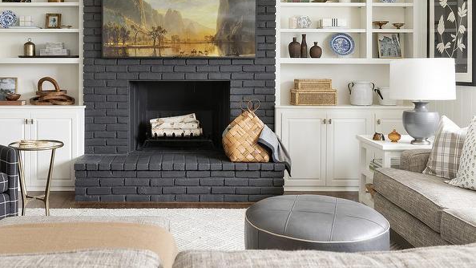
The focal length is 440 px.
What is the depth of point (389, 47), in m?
4.648
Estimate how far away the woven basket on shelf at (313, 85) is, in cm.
450.0
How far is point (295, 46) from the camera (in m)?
4.586
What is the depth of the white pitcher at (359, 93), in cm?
451.2
